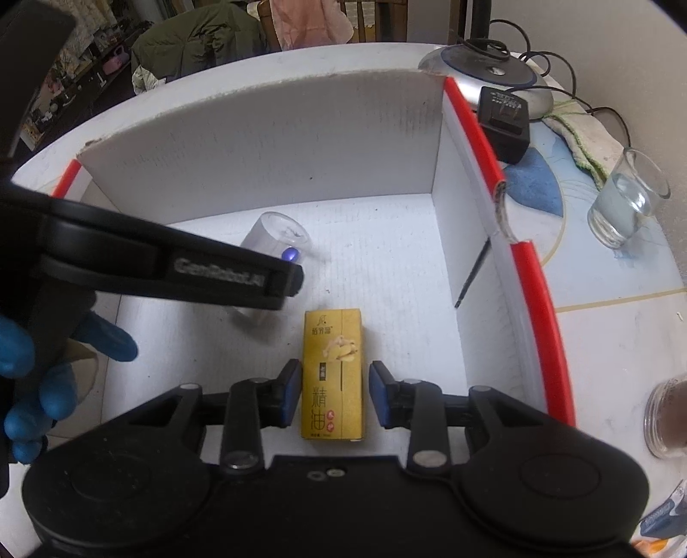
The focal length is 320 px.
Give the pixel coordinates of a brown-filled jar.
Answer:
(669, 416)

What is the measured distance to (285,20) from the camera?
0.700 metres

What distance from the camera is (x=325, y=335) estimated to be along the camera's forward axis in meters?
0.171

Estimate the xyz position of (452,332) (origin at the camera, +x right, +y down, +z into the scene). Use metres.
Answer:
(0.074, 0.025, 0.196)

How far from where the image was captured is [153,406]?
2.95 inches

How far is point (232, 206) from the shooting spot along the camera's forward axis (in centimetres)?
25.2

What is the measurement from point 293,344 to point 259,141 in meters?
0.139

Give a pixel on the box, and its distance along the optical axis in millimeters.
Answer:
[279, 146], 202 millimeters

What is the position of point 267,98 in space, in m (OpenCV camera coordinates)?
(-0.043, -0.120, 0.168)

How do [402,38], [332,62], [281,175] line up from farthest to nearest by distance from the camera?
[402,38]
[332,62]
[281,175]

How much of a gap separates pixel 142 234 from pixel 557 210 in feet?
0.973

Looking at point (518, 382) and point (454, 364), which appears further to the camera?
point (454, 364)

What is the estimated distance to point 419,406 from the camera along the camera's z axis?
3.26 inches

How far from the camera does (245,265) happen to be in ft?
0.336

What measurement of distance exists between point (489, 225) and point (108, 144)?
25.5cm

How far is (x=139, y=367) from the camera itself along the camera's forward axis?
0.210 m

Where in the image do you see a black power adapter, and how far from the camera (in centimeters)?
(502, 125), 23.0 centimeters

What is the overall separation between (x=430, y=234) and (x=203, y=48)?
120.3 centimetres

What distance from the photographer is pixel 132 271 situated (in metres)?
0.068

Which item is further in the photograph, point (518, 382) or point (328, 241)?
point (328, 241)

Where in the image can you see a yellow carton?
(334, 374)
